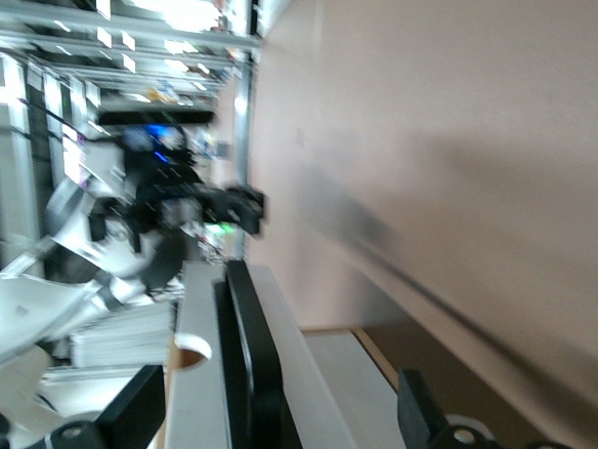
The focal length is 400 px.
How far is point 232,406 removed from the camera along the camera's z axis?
173mm

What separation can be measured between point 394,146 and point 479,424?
23.8 cm

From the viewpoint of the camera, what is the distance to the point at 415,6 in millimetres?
340

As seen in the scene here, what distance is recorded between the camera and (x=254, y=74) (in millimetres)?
1233

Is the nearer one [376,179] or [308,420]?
[308,420]

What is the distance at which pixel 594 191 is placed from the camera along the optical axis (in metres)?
0.179

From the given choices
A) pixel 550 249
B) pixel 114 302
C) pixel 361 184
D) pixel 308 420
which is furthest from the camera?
pixel 114 302

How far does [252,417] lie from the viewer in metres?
0.157

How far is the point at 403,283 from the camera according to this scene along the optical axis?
0.345 meters

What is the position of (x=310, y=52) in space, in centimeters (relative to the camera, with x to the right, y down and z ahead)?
(1.9, -28.2, 65.3)

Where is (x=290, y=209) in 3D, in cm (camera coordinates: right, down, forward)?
(-1.7, -2.9, 77.3)

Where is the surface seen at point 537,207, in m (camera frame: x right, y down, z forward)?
(0.129, -0.009, 0.210)

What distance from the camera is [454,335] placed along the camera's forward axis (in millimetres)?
276

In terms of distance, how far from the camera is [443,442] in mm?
100

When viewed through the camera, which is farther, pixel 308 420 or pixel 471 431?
pixel 308 420

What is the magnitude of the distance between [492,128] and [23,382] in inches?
27.85

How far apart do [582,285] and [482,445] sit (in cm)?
12.5

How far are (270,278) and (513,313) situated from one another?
0.166 meters

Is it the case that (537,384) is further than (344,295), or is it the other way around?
(344,295)

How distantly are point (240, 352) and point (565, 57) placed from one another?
22.3 centimetres

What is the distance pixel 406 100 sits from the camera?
1.151 ft

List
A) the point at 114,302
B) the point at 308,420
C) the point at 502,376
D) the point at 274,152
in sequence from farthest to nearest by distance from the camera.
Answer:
the point at 274,152 → the point at 114,302 → the point at 502,376 → the point at 308,420

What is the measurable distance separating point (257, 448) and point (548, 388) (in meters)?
0.153
